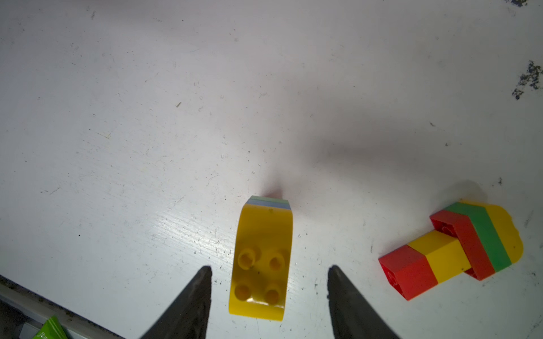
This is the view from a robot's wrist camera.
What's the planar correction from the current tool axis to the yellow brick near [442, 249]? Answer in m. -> The gripper should go 0.184 m to the right and 0.077 m down.
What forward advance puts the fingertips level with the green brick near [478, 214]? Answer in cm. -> Approx. 10.0 cm.
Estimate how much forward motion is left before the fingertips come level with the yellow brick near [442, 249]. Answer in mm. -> About 85 mm.
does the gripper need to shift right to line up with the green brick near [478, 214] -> Yep
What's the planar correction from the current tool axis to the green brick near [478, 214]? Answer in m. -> The sideways and vertical offset from the gripper's axis to the green brick near [478, 214] is 0.221 m to the right and 0.045 m down.
